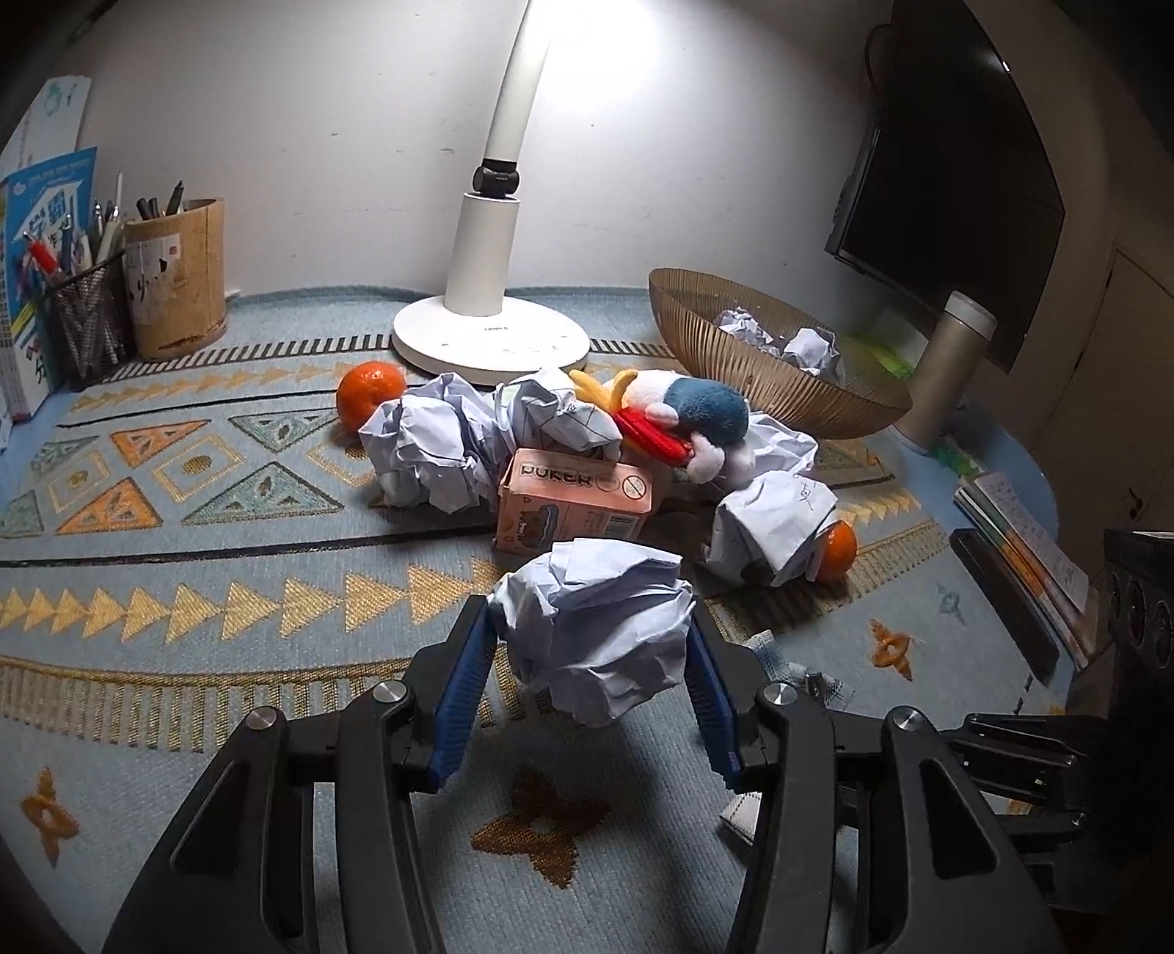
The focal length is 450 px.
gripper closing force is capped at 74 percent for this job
Question: The crumpled paper ball at column 597, row 632: how wide, in millimeters?
Answer: Around 48 mm across.

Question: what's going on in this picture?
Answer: a gripper is holding a crumpled ball of white paper over a patterned tablecloth, with more paper balls, a pink box, a plush toy, small orange fruit, a lamp and a bowl further back.

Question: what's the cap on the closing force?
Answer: 74 percent

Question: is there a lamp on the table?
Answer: yes, there's a white lamp standing near the wall.

